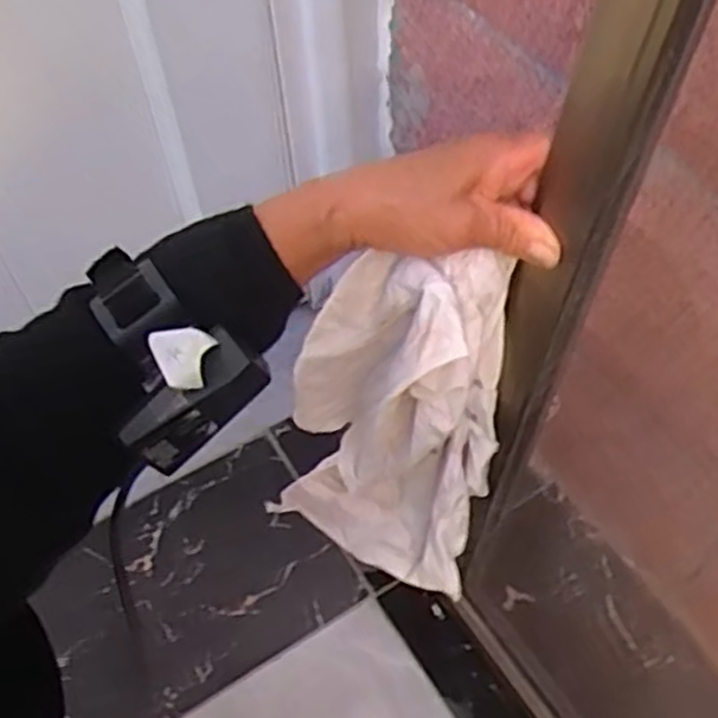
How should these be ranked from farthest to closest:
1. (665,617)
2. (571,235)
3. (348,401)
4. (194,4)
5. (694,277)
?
(665,617) → (194,4) → (348,401) → (694,277) → (571,235)

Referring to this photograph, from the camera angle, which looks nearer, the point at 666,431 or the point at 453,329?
the point at 453,329

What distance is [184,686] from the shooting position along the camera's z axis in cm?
67.8

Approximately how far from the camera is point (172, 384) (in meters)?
0.359

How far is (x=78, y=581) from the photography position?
0.736 m

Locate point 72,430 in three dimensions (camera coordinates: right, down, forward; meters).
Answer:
(-0.131, 0.033, 0.373)

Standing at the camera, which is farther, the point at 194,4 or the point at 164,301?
the point at 194,4

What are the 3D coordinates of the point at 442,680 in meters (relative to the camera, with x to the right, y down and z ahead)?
(0.068, 0.263, 0.660)

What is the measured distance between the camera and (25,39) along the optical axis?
722mm

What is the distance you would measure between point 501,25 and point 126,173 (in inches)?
22.25

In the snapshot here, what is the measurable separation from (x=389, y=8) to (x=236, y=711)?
58.4 centimetres

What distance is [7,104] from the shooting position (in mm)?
849

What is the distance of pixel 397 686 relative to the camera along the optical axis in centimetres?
66.2

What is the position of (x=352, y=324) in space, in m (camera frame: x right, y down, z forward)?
(-0.004, -0.020, 0.467)

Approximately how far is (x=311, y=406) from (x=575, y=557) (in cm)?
32.0

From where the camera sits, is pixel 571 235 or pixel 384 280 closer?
pixel 571 235

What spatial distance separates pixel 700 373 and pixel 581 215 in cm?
20.2

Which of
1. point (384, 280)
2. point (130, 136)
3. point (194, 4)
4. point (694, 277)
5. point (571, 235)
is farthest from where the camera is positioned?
point (130, 136)

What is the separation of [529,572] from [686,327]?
0.975 feet

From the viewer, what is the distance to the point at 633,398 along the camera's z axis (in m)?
0.595

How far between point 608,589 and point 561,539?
5.7cm

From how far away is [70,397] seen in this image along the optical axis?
0.372m

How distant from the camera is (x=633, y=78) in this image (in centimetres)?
30.8
